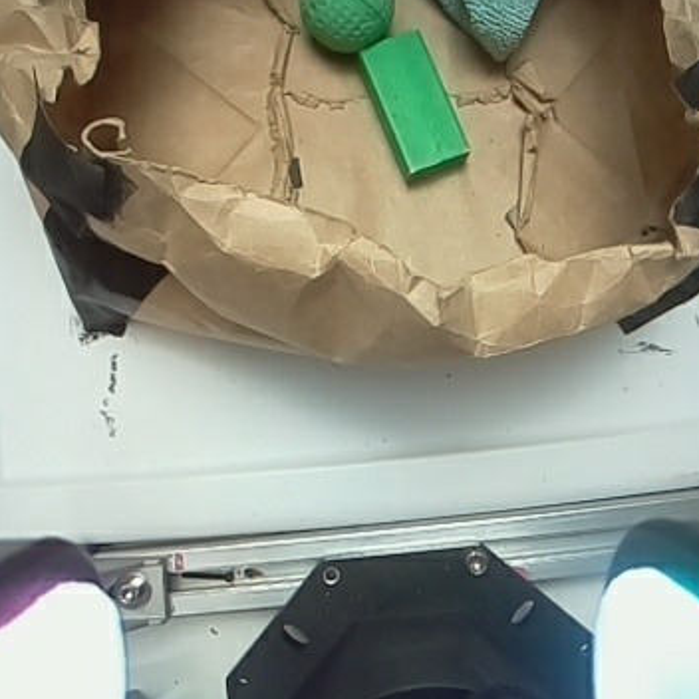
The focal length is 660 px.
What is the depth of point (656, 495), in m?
0.32
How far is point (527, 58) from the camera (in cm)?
31.3
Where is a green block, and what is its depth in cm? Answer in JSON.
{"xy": [416, 102], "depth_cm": 30.2}
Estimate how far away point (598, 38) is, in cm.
30.0
